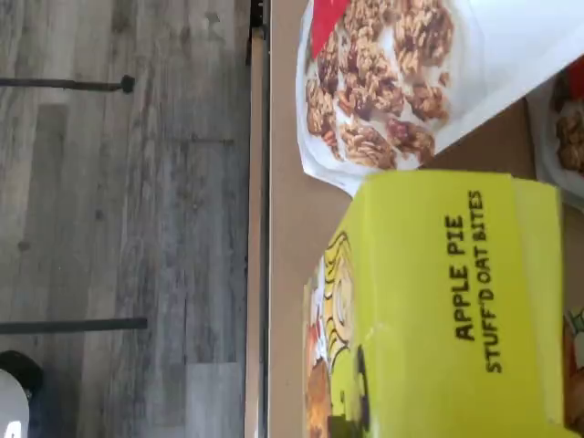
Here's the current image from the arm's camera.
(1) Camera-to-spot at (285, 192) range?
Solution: 0.291 m or so.
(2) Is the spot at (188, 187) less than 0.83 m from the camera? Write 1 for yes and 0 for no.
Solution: 0
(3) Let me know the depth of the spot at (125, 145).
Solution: The depth is 1.063 m.
